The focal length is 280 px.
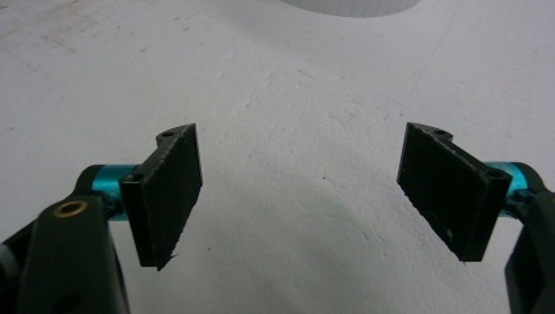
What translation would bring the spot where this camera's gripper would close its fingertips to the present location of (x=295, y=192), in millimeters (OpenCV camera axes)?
(-1, 8, 17)

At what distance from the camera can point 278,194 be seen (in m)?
0.129

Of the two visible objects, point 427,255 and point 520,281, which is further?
point 427,255

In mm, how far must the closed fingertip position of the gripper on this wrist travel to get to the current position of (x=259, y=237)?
30

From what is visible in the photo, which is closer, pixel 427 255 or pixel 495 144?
pixel 427 255

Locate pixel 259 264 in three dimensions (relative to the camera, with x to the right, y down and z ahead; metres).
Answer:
(-0.007, 0.042, 0.112)

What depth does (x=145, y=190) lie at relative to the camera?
0.224 ft

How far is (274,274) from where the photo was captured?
11.0cm

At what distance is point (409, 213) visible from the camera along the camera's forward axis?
127 mm

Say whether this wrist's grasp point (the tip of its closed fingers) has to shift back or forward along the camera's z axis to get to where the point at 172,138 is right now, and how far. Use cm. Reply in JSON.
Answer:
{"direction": "back", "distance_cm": 2.1}

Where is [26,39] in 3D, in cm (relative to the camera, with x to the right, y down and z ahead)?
(-15.5, -7.3, 17.6)

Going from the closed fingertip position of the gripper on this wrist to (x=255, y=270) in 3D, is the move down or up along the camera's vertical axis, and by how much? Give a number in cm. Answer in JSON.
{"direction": "down", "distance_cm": 3.6}

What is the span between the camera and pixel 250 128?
14.8cm

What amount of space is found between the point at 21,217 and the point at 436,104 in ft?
0.700

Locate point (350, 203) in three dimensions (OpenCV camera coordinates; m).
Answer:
(0.033, 0.021, 0.128)

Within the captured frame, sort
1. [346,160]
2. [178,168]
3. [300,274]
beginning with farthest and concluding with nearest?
[346,160]
[300,274]
[178,168]

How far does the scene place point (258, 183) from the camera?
131 mm

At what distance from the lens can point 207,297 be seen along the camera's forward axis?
0.104m

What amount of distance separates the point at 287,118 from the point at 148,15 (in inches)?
5.18

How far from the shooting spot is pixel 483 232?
76 millimetres

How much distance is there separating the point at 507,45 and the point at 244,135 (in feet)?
0.677

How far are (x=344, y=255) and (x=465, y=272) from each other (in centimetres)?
4.9

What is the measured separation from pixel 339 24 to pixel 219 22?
86 mm

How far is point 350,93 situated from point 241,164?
0.079m

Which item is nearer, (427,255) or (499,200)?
(499,200)

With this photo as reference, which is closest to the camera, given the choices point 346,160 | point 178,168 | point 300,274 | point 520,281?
point 520,281

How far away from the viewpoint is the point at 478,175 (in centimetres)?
7.3
